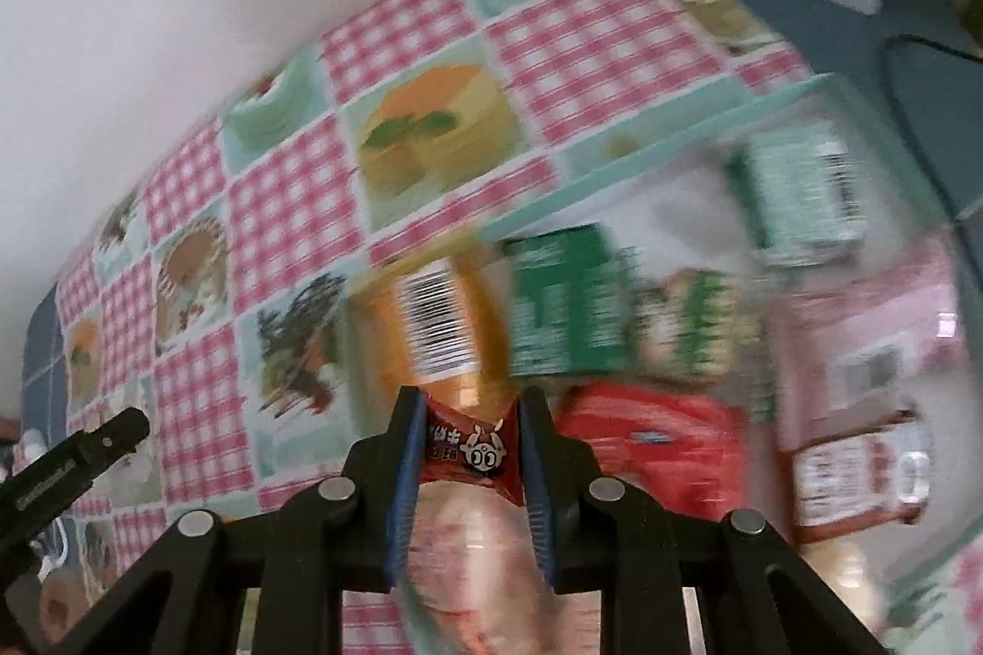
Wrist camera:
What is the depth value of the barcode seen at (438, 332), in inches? I'd say 7.6 inches.
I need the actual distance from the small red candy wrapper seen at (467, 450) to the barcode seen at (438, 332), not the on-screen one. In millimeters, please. Approximately 88 millimeters.
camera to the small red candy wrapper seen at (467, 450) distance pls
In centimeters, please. 10.7 centimeters or so.
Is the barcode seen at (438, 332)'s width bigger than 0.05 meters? no
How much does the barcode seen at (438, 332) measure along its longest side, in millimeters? It comes to about 47 millimeters.
